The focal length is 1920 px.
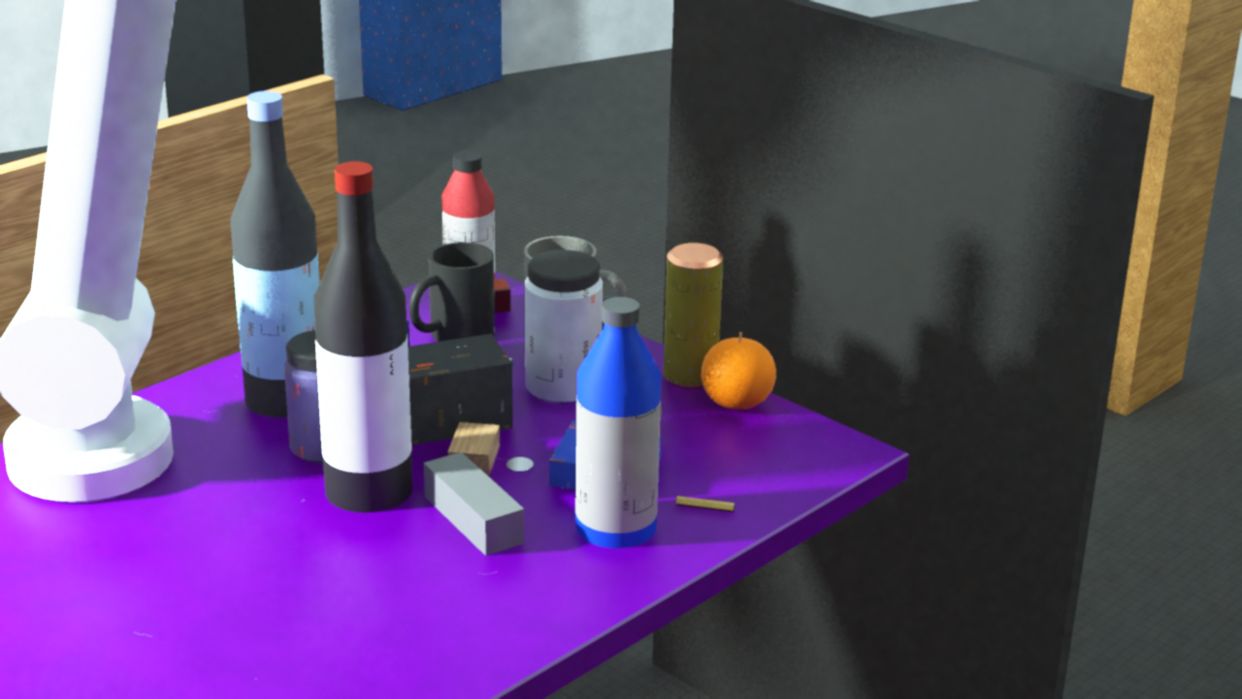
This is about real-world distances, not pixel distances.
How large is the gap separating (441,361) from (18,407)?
1.211 feet

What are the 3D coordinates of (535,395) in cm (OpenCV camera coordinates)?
(-8.2, 4.4, 182.5)

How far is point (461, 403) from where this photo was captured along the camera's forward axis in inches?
68.78

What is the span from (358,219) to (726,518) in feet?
1.327

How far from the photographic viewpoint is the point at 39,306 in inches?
62.90

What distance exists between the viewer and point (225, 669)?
1.444m

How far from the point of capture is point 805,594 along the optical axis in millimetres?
2395

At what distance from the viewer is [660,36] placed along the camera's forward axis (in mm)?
5043

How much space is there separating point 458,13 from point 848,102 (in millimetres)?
2674

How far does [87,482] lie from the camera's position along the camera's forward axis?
163.8 centimetres

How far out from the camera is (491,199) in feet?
6.578

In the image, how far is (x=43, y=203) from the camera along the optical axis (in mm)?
1579

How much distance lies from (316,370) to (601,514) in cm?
28.7

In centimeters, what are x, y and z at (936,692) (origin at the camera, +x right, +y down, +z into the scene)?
(37.7, 40.9, 229.0)

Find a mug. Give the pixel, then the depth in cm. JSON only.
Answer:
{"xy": [457, 292], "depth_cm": 189.9}

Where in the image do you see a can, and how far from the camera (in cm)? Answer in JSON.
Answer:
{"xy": [691, 312], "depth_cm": 181.4}

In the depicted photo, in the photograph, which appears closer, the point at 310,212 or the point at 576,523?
the point at 576,523

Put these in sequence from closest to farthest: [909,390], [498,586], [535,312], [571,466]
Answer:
[498,586], [571,466], [535,312], [909,390]

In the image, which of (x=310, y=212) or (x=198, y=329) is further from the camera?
(x=198, y=329)
